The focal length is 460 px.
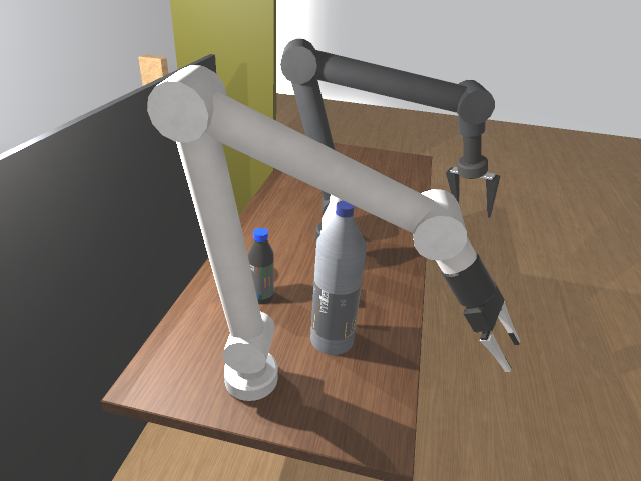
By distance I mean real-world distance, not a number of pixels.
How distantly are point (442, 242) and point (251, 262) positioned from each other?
448 mm

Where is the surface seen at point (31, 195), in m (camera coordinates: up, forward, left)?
(0.096, 0.991, 0.624)

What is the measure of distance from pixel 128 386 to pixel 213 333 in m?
0.184

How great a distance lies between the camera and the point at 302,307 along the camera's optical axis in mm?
1011

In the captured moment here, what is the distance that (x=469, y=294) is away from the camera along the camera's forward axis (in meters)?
0.672

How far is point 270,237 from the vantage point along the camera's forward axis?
4.037 ft

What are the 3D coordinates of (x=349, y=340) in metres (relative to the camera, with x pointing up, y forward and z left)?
(-0.195, 0.896, -0.056)

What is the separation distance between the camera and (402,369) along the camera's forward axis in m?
0.881

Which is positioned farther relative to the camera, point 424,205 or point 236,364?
point 236,364

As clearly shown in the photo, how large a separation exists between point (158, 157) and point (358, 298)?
0.933 metres

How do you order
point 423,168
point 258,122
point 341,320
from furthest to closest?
point 423,168
point 341,320
point 258,122

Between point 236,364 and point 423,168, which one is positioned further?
point 423,168

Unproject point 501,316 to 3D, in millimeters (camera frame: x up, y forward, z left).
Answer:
(-122, 739, -291)

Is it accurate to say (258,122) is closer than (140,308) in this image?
Yes

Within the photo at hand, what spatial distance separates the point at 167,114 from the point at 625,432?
2.070 meters

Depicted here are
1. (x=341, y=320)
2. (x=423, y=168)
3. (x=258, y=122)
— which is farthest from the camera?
(x=423, y=168)

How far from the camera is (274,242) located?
1216 mm

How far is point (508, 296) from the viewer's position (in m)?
2.458

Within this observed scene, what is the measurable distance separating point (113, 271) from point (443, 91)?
101.9 centimetres

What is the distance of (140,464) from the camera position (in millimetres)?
1582

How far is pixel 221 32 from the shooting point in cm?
229.2

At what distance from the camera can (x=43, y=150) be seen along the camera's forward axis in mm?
1003

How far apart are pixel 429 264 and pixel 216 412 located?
2052 mm
